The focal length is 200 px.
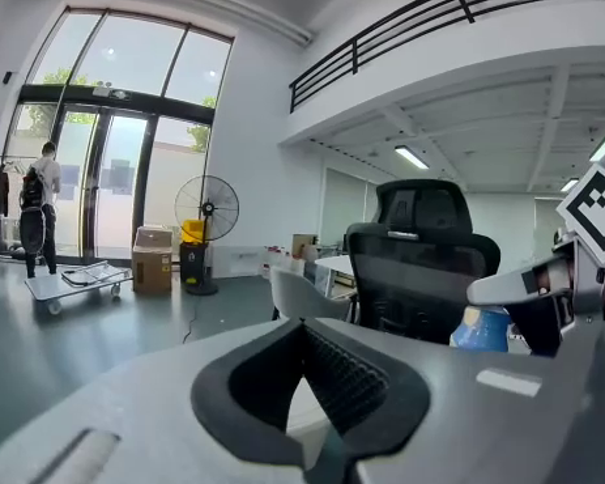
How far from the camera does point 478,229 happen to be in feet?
15.810

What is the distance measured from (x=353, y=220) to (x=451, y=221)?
477.7 centimetres

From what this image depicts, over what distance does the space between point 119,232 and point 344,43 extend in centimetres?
446.5

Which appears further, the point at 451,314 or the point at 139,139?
the point at 139,139

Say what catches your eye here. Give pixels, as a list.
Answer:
- bottle (484, 330)

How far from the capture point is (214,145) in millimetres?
2811

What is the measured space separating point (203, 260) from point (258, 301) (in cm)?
101.2

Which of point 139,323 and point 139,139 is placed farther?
point 139,139

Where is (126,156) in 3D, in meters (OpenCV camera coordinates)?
(-2.694, -1.245, 2.221)

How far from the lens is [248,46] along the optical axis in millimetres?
2702

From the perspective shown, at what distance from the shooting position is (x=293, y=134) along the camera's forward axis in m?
3.008

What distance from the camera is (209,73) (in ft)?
8.642

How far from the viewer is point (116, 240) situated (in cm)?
235.4

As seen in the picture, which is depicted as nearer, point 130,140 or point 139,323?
point 139,323

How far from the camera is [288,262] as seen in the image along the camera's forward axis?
125.89 inches

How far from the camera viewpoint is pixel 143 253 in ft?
6.430

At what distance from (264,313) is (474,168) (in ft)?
17.867

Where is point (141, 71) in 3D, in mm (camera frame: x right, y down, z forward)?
(-2662, -2735, 1972)
